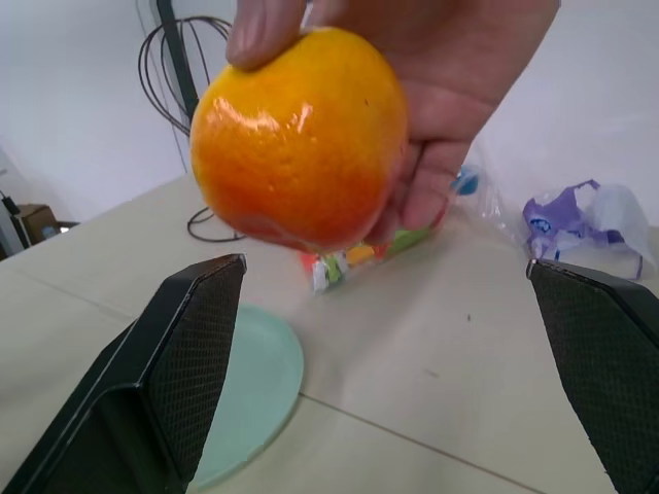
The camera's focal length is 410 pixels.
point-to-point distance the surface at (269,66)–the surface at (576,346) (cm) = 9.2
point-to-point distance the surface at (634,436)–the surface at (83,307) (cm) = 55.1
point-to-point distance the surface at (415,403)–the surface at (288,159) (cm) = 26.8
